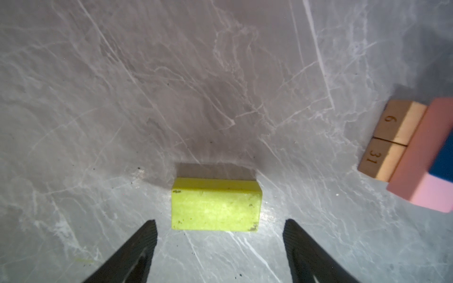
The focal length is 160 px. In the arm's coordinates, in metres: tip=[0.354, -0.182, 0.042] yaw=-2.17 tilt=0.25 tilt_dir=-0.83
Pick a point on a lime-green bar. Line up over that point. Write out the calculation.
Lime-green bar: at (215, 206)
Spot straight below the gripper: (218, 215)
Offset right in the image ≈ -0.002 m
Offset up in the image ≈ 0.006 m
Image right, in the arm's axes = (cos(yaw), sin(yaw)) = (cos(-2.17), sin(-2.17)) = (-0.564, -0.826)
Image up, in the arm's axes = (-sin(yaw), cos(yaw)) = (0.826, -0.564)
Move = offset right * image right + offset up * image up = -0.002 * (-0.564, -0.826) + 0.006 * (0.826, -0.564) = (0.006, -0.002) m
Goal = tip + move = (0.354, -0.182) + (0.006, -0.002) = (0.360, -0.184) m
Length of the move = sqrt(0.006^2 + (-0.002)^2) = 0.006 m
Lined up to begin with (within 0.02 m)? 0.006 < 0.02, so yes
